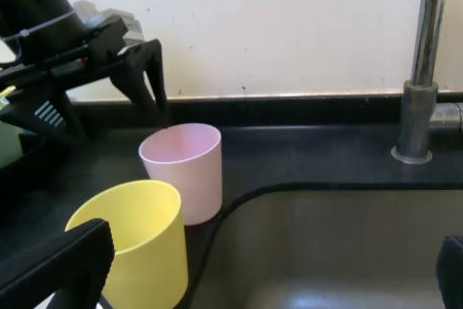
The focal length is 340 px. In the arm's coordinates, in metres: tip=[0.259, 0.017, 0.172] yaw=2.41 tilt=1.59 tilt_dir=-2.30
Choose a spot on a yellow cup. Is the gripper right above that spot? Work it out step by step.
Yellow cup: pixel (138, 205)
Going straight down, the gripper lands: below the image
Error right in the image ≈ -0.122 m
Error up in the image ≈ 0.137 m
Image right, in the arm's axes = (cos(yaw), sin(yaw)) = (cos(2.41), sin(2.41)) = (-0.744, 0.668)
Image up, in the arm's axes = (-sin(yaw), cos(yaw)) = (-0.668, -0.744)
Move = error right * image right + error up * image up = -0.122 * (-0.744, 0.668) + 0.137 * (-0.668, -0.744) = (-0.001, -0.183) m
New position = tip + move = (0.259, 0.017) + (-0.001, -0.183) = (0.258, -0.166) m
Distance to move = sqrt((-0.001)^2 + (-0.183)^2) = 0.183 m
Lined up (within 0.02 m)? 0.183 >= 0.02, so no
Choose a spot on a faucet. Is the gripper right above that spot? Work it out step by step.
Faucet: pixel (427, 115)
Going straight down, the gripper lands: below the image
Error right in the image ≈ 0.163 m
Error up in the image ≈ 0.287 m
Image right, in the arm's axes = (cos(yaw), sin(yaw)) = (cos(2.41), sin(2.41)) = (-0.744, 0.668)
Image up, in the arm's axes = (-sin(yaw), cos(yaw)) = (-0.668, -0.744)
Move = error right * image right + error up * image up = 0.163 * (-0.744, 0.668) + 0.287 * (-0.668, -0.744) = (-0.313, -0.105) m
New position = tip + move = (0.259, 0.017) + (-0.313, -0.105) = (-0.054, -0.088) m
Distance to move = sqrt((-0.313)^2 + (-0.105)^2) = 0.330 m
Lined up (within 0.02 m)? 0.330 >= 0.02, so no
